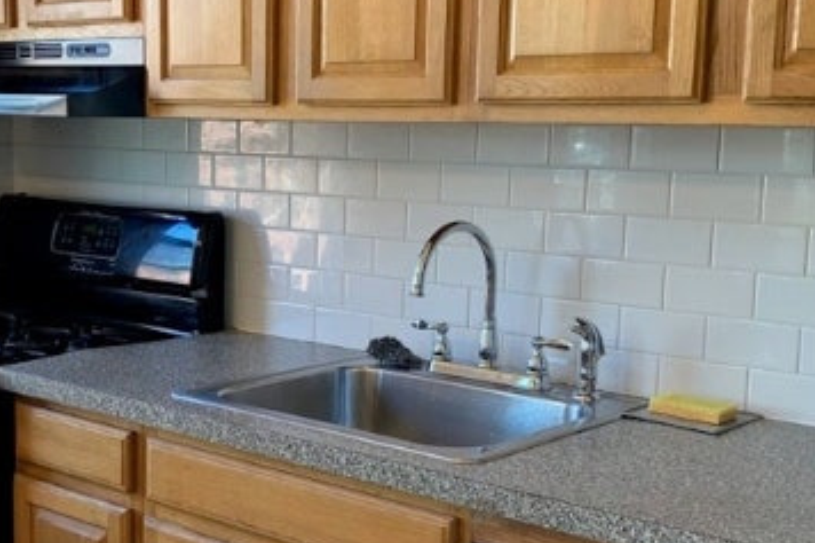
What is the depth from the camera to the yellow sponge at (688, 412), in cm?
208.0
